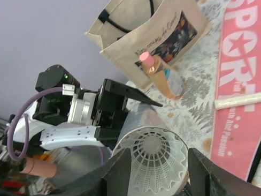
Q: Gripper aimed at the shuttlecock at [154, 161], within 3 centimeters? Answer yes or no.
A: No.
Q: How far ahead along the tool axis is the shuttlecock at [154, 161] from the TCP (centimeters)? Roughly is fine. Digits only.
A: 2
